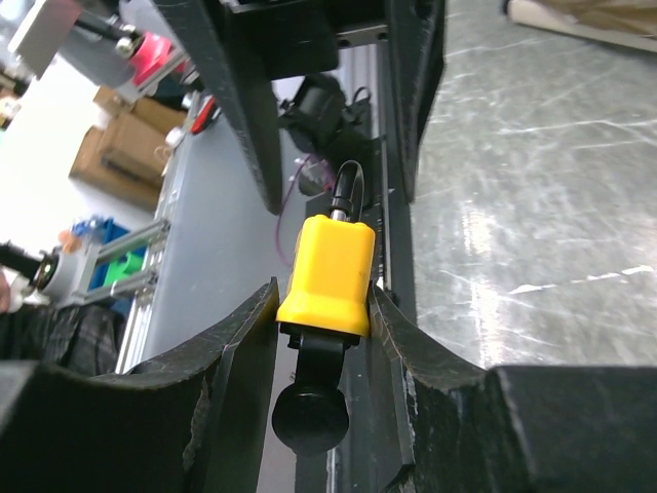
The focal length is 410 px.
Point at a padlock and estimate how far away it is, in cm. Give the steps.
Location: (329, 269)
Opposite edges: (281, 305), (365, 310)
Size in pixels = √((365 − 281)² + (310 − 305)²) = 84 px
Actual size ≈ 2.5 cm
Distance = focal length × actual size ÷ size in pixels = 410 × 2.5 ÷ 84 = 12.2 cm
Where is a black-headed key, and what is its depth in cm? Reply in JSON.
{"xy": [312, 416], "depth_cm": 11.4}
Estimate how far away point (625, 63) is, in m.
0.417
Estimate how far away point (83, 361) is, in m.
0.847
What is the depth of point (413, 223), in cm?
49.5
